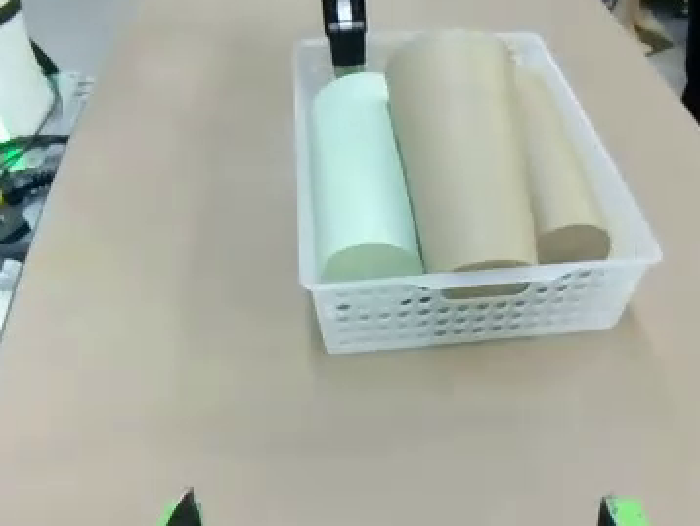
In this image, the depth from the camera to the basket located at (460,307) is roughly 41.4 centimeters.
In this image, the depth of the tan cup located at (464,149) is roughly 40.4 centimeters.
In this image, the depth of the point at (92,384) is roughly 43.2 centimeters.
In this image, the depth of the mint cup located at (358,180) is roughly 44.0 centimeters.
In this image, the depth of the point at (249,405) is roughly 41.7 centimeters.
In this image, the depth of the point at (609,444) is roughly 38.6 centimeters.
